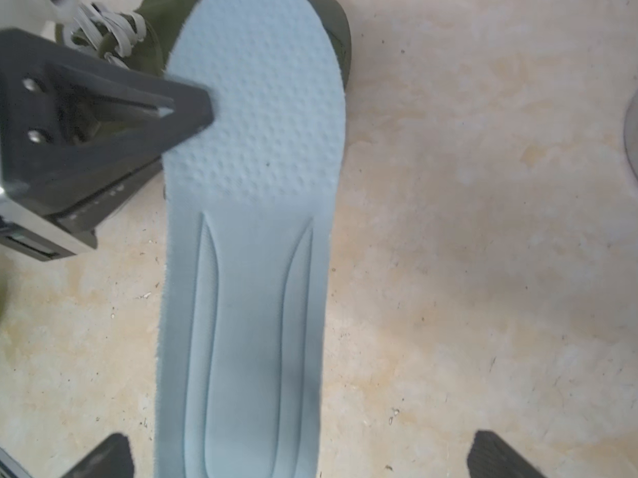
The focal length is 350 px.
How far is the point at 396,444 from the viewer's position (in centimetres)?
25.7

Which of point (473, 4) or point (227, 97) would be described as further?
point (473, 4)

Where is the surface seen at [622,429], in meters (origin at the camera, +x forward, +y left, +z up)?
(0.231, -0.195, -0.114)

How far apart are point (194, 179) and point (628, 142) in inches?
12.38

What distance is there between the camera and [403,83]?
1.065 feet

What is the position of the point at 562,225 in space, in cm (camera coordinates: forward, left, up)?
(26.7, -18.1, 0.9)

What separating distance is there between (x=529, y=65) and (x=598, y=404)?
248mm

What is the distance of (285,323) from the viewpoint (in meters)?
0.134

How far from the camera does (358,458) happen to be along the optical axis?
261 millimetres

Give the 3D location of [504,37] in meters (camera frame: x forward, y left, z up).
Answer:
(0.312, -0.163, 0.165)

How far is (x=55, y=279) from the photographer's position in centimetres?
36.6

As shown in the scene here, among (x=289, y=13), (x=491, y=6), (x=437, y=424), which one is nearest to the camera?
(x=289, y=13)

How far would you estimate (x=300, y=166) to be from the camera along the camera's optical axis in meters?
0.140

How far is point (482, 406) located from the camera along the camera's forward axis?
251 mm

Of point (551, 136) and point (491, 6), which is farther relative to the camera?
point (491, 6)

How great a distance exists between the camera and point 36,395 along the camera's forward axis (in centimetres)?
33.7

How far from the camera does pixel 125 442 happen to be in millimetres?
88

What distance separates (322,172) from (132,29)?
29.4 centimetres

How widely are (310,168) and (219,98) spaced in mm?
48

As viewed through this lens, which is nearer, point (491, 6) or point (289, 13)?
point (289, 13)

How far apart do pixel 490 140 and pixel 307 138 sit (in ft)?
0.706

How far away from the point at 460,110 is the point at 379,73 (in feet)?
0.271

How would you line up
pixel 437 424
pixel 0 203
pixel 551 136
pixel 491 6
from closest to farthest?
pixel 0 203 < pixel 437 424 < pixel 551 136 < pixel 491 6
